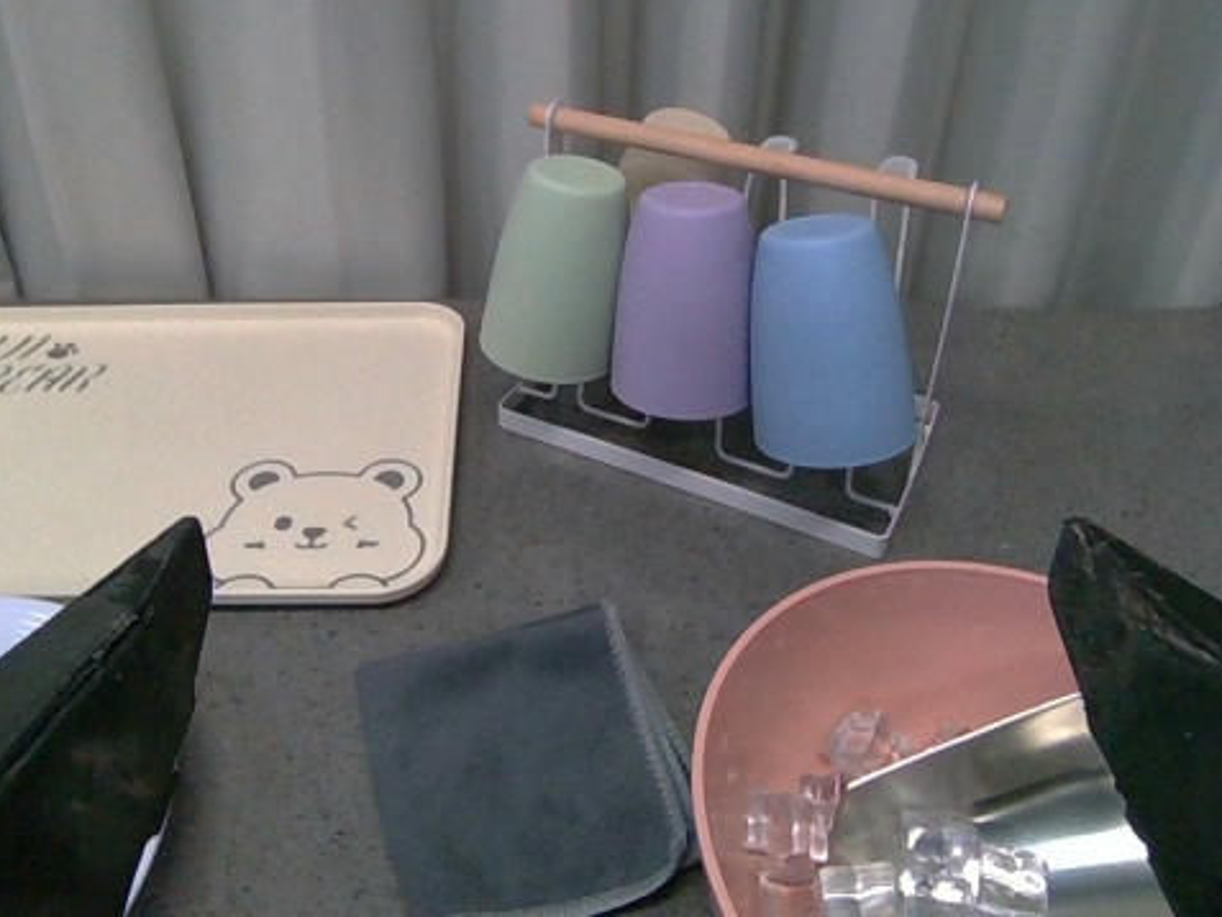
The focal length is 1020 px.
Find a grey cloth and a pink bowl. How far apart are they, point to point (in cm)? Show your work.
Grey cloth: at (526, 749), depth ≈ 41.8 cm
Pink bowl: at (941, 646), depth ≈ 38.6 cm
Difference in the image plane ≈ 16.6 cm
Depth difference = 41.8 − 38.6 = 3.2 cm
Straight-line distance = √(difference in the image plane² + depth difference²) = √(16.6² + 3.2²) = 16.9 cm
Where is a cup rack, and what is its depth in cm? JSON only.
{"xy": [849, 508], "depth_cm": 54.5}
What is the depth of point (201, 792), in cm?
41.2
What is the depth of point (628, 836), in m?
0.383
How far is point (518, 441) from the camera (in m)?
0.612
